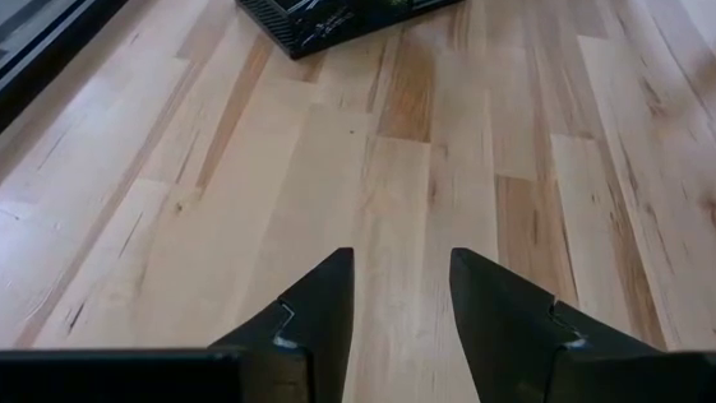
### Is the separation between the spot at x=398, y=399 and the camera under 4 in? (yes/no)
No

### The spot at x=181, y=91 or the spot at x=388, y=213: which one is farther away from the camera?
The spot at x=181, y=91

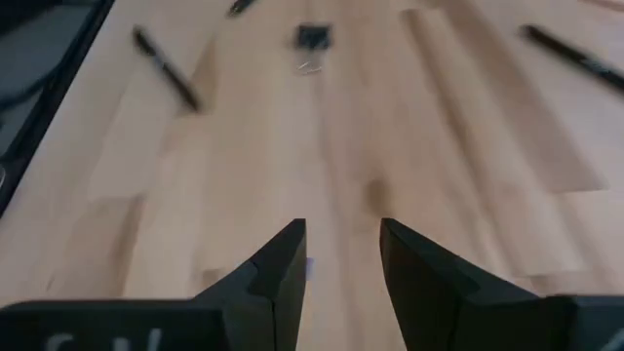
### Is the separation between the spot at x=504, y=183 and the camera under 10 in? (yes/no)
Yes

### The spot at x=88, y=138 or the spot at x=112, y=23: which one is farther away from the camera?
The spot at x=112, y=23

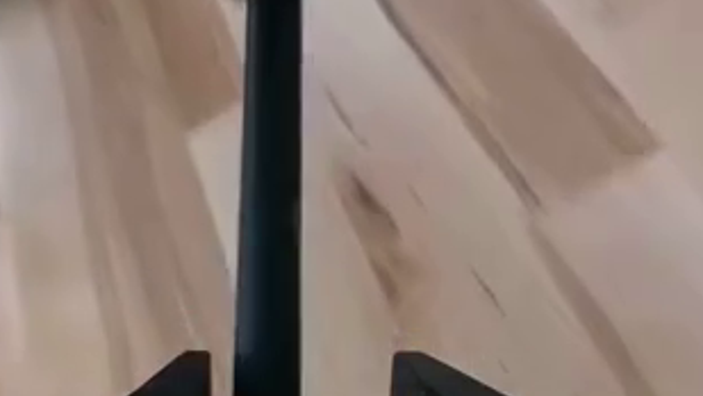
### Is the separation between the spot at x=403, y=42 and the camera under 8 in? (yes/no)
No

